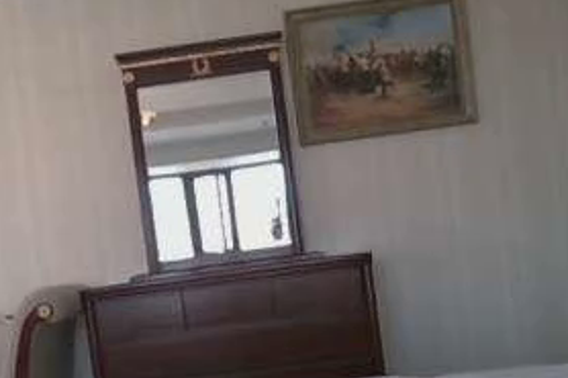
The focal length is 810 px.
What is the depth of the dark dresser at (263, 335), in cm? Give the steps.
True span: about 113.6 cm
Endpoints: (93, 358), (377, 320)
Span in pixels = sqrt((377 - 93)^2 + (358 - 320)^2) = 287 px
Depth = focal length * true span / span in pixels = 810 * 113.6 / 287 = 320.6 cm
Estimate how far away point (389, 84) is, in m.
3.621
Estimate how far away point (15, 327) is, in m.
2.977
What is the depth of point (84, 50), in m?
3.657
